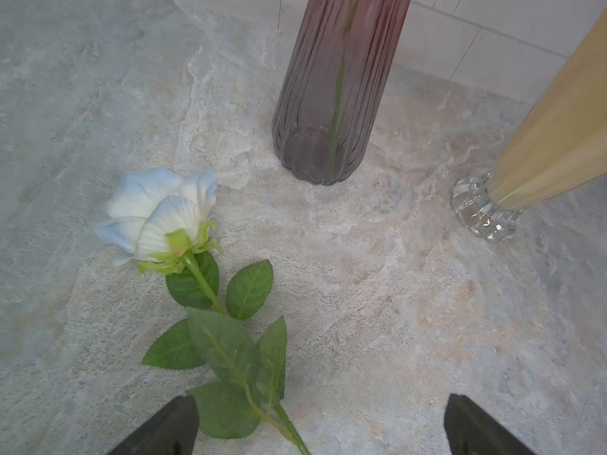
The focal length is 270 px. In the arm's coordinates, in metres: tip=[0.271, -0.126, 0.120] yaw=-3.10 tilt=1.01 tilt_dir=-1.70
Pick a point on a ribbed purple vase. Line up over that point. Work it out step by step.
Ribbed purple vase: pixel (347, 39)
Spot straight below the gripper: (282, 406)
Error right in the image ≈ 0.014 m
Error up in the image ≈ 0.217 m
Image right, in the arm's axes = (cos(yaw), sin(yaw)) = (cos(-3.10), sin(-3.10)) = (-0.999, -0.042)
Image up, in the arm's axes = (-sin(yaw), cos(yaw)) = (0.042, -0.999)
Move = error right * image right + error up * image up = 0.014 * (-0.999, -0.042) + 0.217 * (0.042, -0.999) = (-0.005, -0.217) m
Target = tip + move = (0.271, -0.126) + (-0.005, -0.217) = (0.266, -0.343) m
Length of the move = sqrt((-0.005)^2 + (-0.217)^2) = 0.217 m
Already lined up (within 0.02 m)? 0.217 >= 0.02, so no
